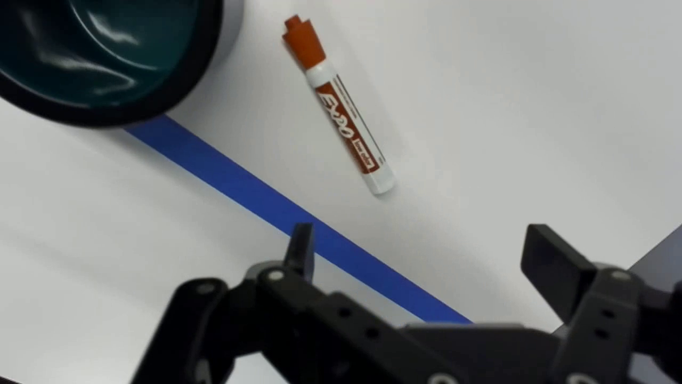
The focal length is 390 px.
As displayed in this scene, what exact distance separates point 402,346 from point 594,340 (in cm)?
4.1

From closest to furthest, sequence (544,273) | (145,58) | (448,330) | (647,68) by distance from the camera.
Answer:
1. (448,330)
2. (544,273)
3. (145,58)
4. (647,68)

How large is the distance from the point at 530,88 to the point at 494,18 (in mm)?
53

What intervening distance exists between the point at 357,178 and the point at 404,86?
69 millimetres

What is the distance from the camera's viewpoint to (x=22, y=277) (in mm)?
278

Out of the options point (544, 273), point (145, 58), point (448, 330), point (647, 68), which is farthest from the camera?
point (647, 68)

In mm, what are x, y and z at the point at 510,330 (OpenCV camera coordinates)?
(41, 33, 95)

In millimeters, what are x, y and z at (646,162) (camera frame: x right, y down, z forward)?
(224, -23, 289)

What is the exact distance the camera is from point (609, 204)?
0.302 meters

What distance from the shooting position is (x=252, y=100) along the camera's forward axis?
9.56 inches

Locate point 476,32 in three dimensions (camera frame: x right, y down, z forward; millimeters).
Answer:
(81, -98, 239)

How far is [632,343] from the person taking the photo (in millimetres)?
83

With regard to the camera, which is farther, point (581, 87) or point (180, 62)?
point (581, 87)

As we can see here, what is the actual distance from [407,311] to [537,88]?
19.7 cm

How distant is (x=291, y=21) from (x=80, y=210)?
18.7 centimetres

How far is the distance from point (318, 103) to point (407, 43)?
65 millimetres

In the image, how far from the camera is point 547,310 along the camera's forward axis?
343 millimetres

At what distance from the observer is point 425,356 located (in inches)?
2.95

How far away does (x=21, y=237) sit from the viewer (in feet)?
0.871

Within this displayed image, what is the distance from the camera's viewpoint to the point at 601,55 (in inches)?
9.93

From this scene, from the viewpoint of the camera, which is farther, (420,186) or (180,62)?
(420,186)

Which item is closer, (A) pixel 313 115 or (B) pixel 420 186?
(A) pixel 313 115

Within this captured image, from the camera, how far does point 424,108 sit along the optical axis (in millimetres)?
256
